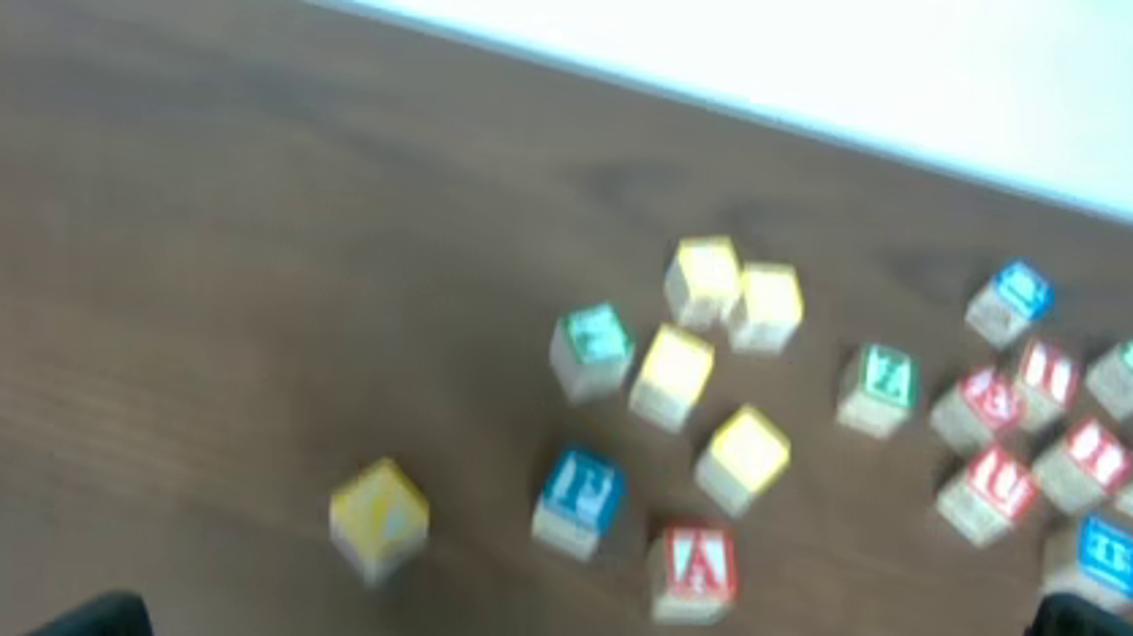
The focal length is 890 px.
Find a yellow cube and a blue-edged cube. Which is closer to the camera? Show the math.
Yellow cube: at (379, 512), depth ~ 36.0 cm
Blue-edged cube: at (1014, 303), depth ~ 50.3 cm
Depths: 36.0 < 50.3
Closer to the camera: yellow cube
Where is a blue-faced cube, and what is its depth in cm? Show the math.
Pixel: (585, 485)
Edge pixels: (556, 547), (599, 460)
Apparent size = sqrt((599 - 556)**2 + (547 - 460)**2) = 97 px
Real size ~ 4.4 cm
Distance from the camera = focal length * real size / apparent size = 890 * 4.4 / 97 = 40.4 cm
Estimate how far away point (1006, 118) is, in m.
0.570
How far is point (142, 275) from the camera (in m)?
0.433
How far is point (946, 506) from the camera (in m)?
0.445
